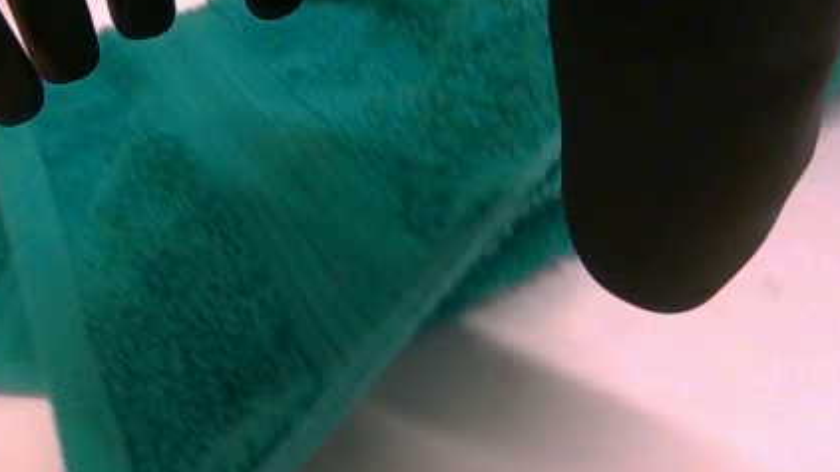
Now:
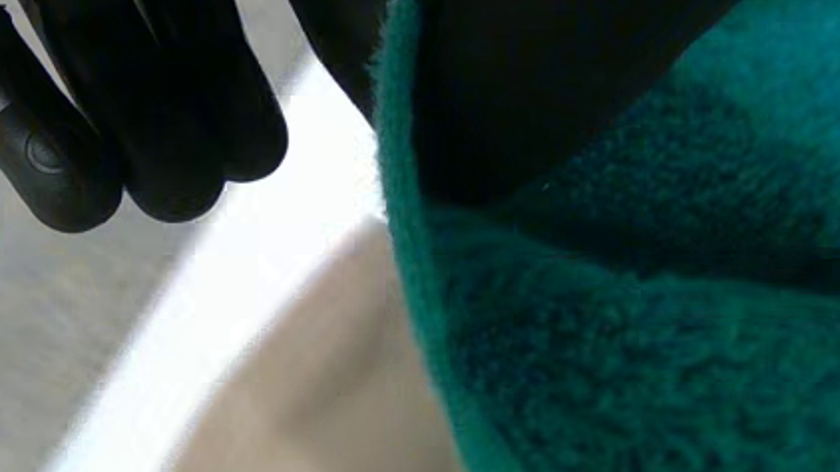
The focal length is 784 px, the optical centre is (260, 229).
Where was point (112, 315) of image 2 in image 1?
out of view
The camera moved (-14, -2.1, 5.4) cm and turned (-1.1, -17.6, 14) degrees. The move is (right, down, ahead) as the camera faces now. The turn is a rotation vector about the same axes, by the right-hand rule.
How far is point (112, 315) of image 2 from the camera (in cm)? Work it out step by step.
Same point in image 1: out of view, so can't triangulate
Estimated depth ≈ 57.3 cm
